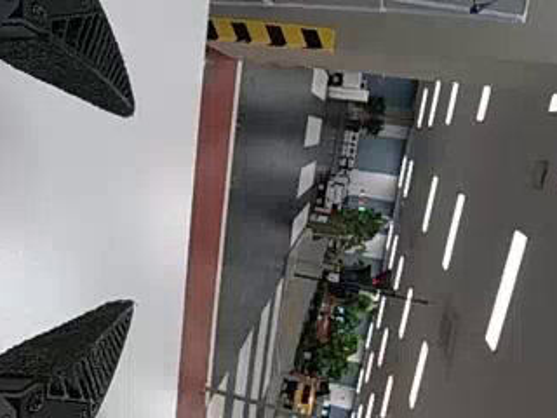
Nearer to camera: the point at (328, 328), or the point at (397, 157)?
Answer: The point at (328, 328)
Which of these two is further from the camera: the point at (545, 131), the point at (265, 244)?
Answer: The point at (265, 244)
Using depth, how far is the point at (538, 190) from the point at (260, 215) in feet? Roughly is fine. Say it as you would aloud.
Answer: Nine feet
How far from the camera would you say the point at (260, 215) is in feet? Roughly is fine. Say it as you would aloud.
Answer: Fourteen feet
